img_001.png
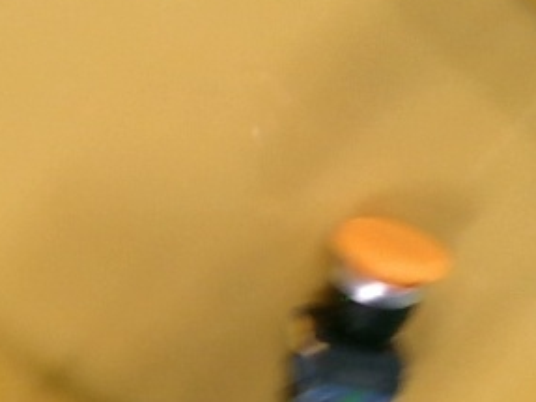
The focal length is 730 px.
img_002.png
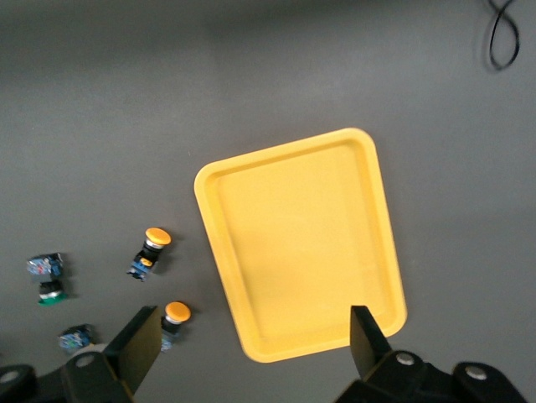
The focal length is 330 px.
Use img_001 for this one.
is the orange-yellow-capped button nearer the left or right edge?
Right.
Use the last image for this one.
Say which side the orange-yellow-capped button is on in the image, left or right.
Left.
